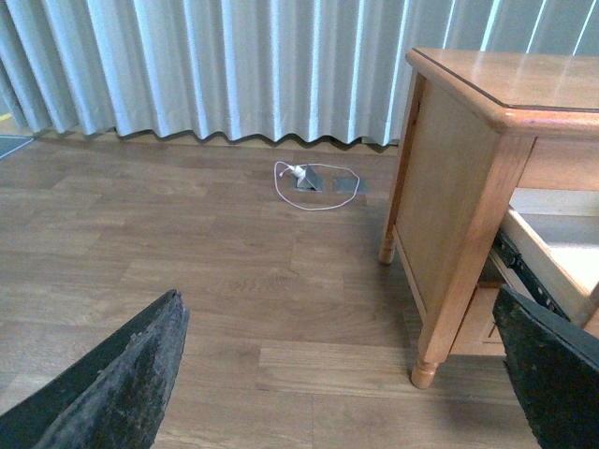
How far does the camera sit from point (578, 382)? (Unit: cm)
7.2
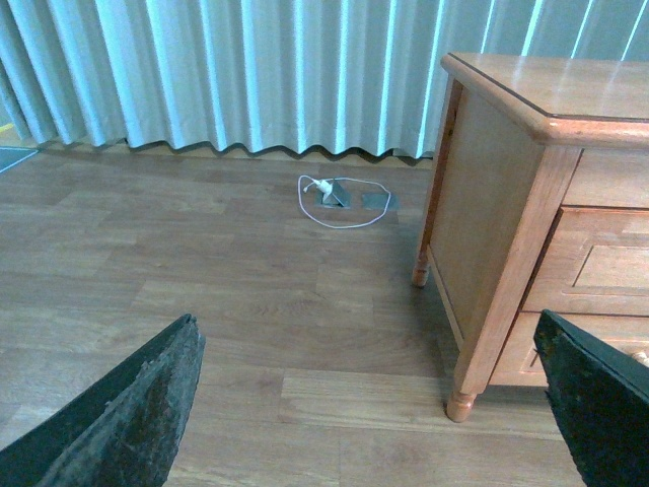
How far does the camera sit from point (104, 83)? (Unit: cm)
147.6
